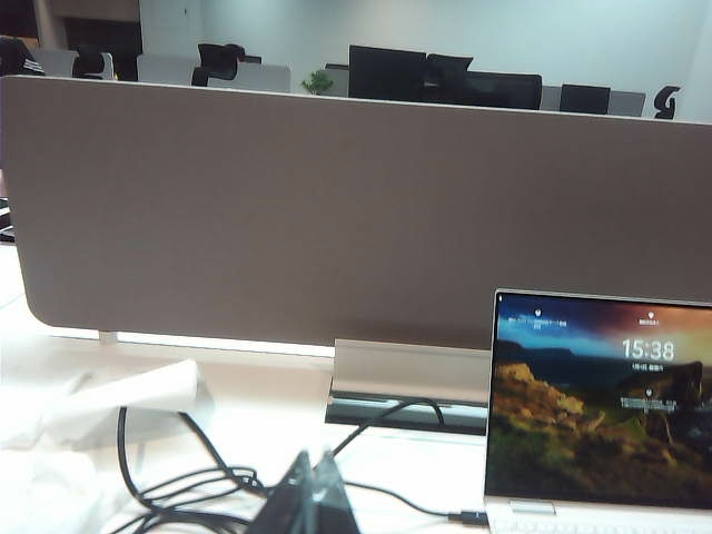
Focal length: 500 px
When you look at this photo, can you tell me which of the two, the point at column 404, row 354 or the point at column 640, row 330, is positioned farther away from the camera that took it? Return JSON. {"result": "point at column 404, row 354"}
So how far away from us is the point at column 492, row 429 in this picture? (in cm) Return JSON. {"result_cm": 48.2}
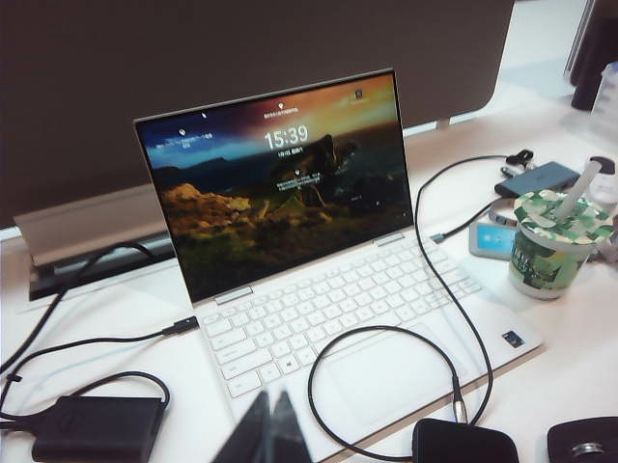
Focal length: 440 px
When you look at this photo, can you tell me which of the two, the point at column 53, row 125 or the point at column 235, row 397, is positioned farther away from the camera that took it? Return JSON. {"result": "point at column 53, row 125"}
So how far away from us is the point at column 316, row 439 in this picture? (in cm) Return JSON. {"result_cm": 8.1}
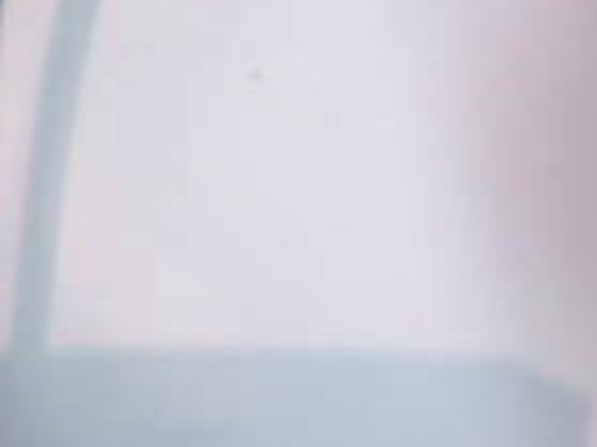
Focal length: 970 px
So how far away from us is the point at column 349, row 353 in this picture? (in cm) Return JSON. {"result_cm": 10.9}
